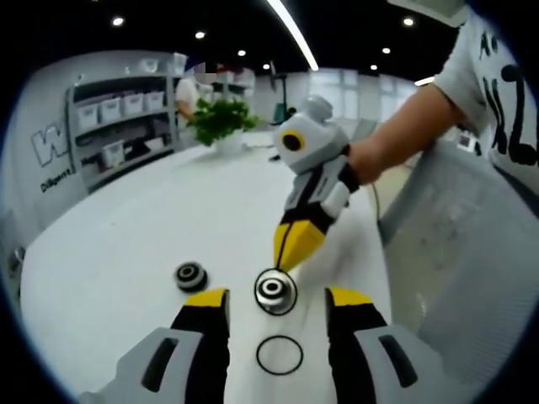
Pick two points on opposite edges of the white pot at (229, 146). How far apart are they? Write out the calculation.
True span ≈ 13.7 cm
Edges: (217, 152), (242, 139)
Span in the image = √((242 - 217)² + (152 - 139)²) = 28 px
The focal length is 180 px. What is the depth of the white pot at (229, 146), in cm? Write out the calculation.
Distance from the camera = focal length × true span / span in the image = 180 × 13.7 / 28 = 88.1 cm
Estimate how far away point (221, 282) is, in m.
0.205
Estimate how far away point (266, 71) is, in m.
4.297
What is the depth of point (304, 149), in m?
0.192
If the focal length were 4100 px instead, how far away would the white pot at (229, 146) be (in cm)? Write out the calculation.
Distance from the camera = focal length × true span / span in the image = 4100 × 13.7 / 28 = 2006.1 cm
